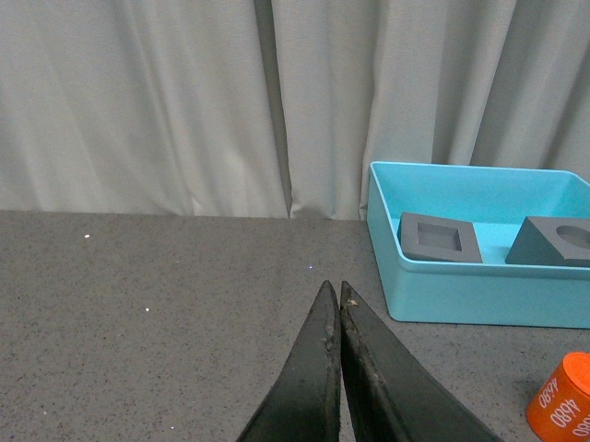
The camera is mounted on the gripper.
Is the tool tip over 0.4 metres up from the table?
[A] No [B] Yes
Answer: [A] No
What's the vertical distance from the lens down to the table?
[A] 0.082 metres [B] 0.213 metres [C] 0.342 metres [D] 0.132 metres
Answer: [C] 0.342 metres
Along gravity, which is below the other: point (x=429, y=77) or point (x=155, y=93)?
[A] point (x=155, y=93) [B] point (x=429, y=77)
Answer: [A] point (x=155, y=93)
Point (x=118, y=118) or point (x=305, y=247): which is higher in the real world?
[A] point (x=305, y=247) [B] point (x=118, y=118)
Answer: [B] point (x=118, y=118)
